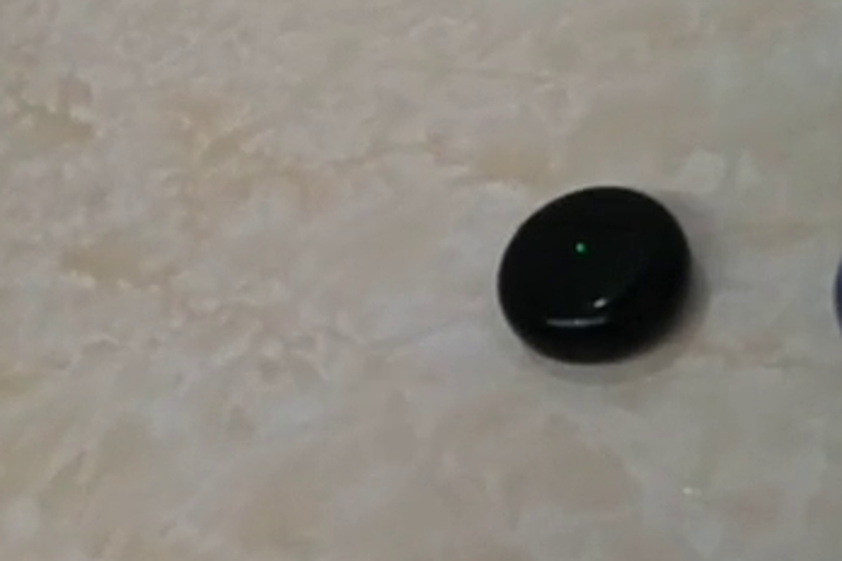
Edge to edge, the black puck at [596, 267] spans 4.8 cm.
